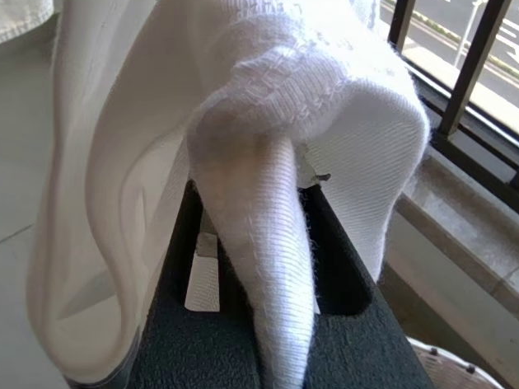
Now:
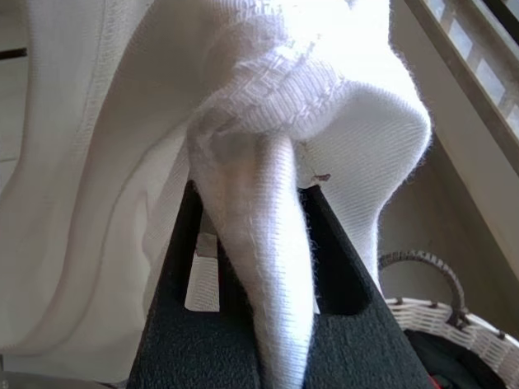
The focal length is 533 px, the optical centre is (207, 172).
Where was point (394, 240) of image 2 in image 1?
hidden
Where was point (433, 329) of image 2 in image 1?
hidden
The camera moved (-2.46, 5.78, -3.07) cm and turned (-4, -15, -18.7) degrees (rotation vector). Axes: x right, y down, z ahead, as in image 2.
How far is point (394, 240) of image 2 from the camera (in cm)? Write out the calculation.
Match in image 1: hidden, so can't triangulate
Estimated depth ≈ 107.2 cm
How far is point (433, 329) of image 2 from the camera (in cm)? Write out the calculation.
Match in image 1: hidden, so can't triangulate
Estimated depth ≈ 63.4 cm
